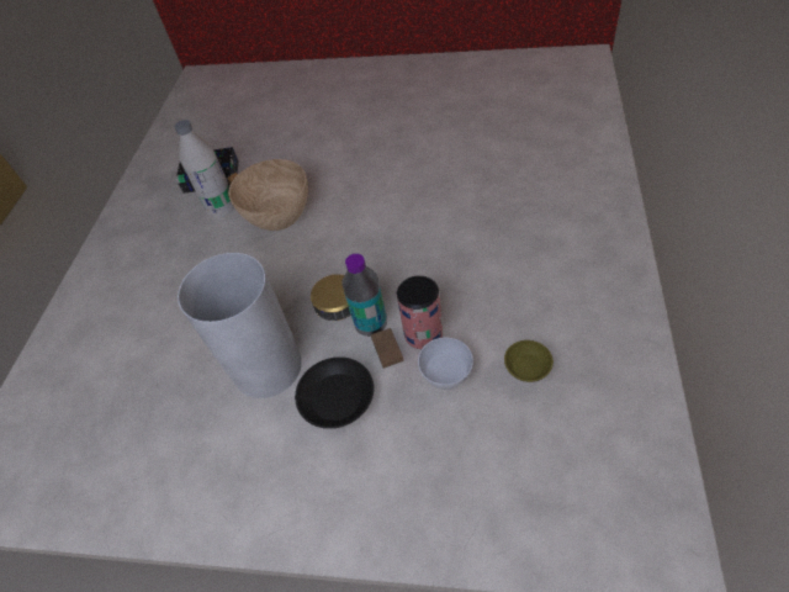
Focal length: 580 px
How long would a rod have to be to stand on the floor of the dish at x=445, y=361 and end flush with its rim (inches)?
1.2
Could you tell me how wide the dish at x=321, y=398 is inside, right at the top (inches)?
4.7
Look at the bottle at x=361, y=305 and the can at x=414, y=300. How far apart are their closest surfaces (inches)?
1.4
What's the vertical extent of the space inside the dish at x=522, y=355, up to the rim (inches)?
0.8
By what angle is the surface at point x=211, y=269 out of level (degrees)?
90
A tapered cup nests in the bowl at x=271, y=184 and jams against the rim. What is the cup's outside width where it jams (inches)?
5.9
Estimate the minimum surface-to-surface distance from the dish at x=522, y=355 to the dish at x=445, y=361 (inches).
2.0
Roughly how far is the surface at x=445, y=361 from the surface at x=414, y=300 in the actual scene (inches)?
5.2
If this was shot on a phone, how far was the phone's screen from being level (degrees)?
38
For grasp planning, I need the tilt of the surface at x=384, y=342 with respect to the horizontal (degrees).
0
